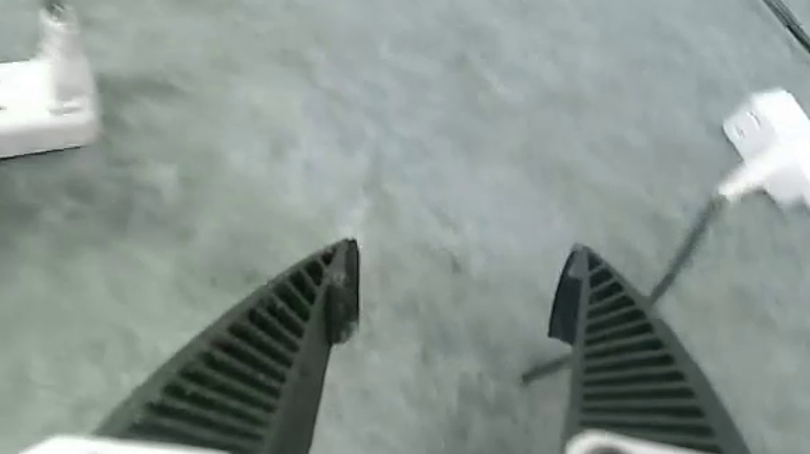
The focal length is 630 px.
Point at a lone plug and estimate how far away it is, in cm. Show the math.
Location: (779, 144)
Edge pixels: (777, 204), (788, 91)
Span in pixels = √((788 - 777)² + (204 - 91)²) = 114 px
Actual span ≈ 5.3 cm
Depth = focal length · actual span / span in pixels = 630 · 5.3 / 114 = 29.3 cm
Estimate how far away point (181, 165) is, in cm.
24.2
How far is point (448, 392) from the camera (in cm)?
22.7
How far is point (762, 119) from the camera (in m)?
0.306
